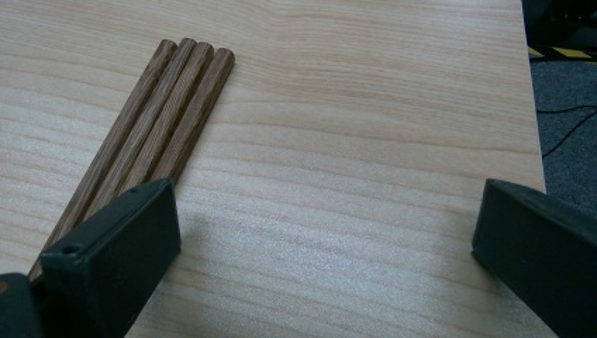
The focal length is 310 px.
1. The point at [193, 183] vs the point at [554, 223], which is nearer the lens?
the point at [554, 223]
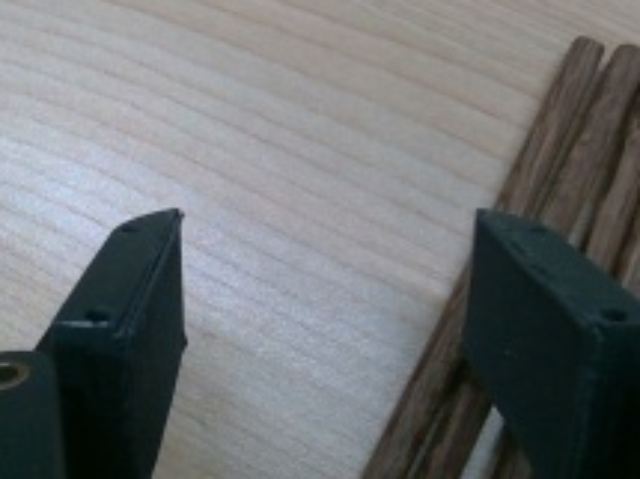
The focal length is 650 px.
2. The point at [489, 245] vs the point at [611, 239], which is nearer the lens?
the point at [489, 245]
